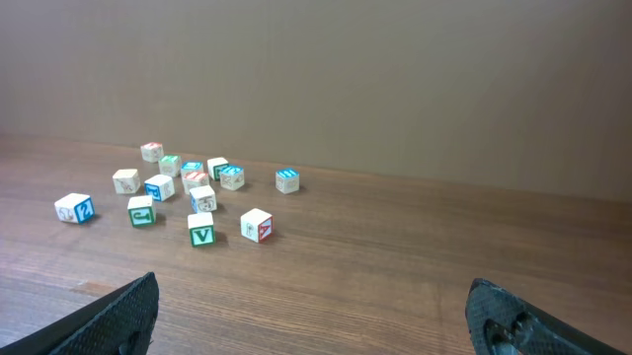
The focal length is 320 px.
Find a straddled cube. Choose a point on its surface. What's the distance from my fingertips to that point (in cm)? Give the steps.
Where the fingertips would meet: pixel (312, 293), depth ≈ 9.5 cm
Straddled cube: pixel (141, 211), depth ≈ 42.8 cm
Ahead = object depth − fingertip depth = 42.8 − 9.5 = 33.3 cm
Right of the fingertips ≈ -23.0 cm
Down from the fingertips ≈ 1.2 cm
Distance = √(ahead² + right² + down²) = √(33.3² + (-23.0)² + 1.2²) = 40.5 cm
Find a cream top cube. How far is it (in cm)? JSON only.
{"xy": [198, 220], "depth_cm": 39.9}
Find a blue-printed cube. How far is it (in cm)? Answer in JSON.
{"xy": [73, 207], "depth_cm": 42.4}
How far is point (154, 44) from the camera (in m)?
0.592
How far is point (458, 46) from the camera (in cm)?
49.6
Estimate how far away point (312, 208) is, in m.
0.491
